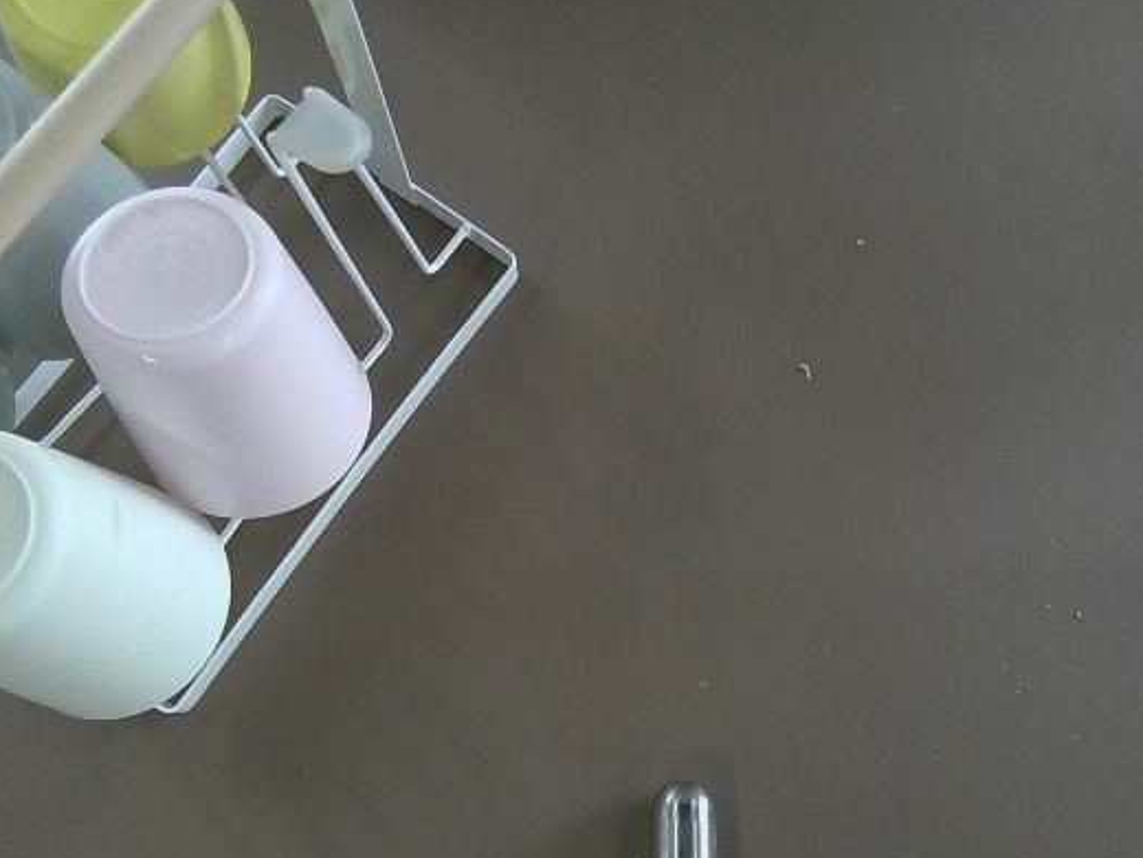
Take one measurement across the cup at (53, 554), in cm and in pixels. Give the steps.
Physical size ~ 6.5 cm
Endpoints: (0, 688), (89, 465)
Size in the image = sqrt((89 - 0)**2 + (688 - 465)**2) = 240 px
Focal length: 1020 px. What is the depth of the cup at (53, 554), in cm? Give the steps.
Depth = focal length * physical size / size in the image = 1020 * 6.5 / 240 = 27.6 cm
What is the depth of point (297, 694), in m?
0.407
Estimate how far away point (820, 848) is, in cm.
40.0
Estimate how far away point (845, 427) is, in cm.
43.1
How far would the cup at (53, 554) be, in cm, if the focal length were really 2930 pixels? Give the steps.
Depth = focal length * physical size / size in the image = 2930 * 6.5 / 240 = 79.4 cm
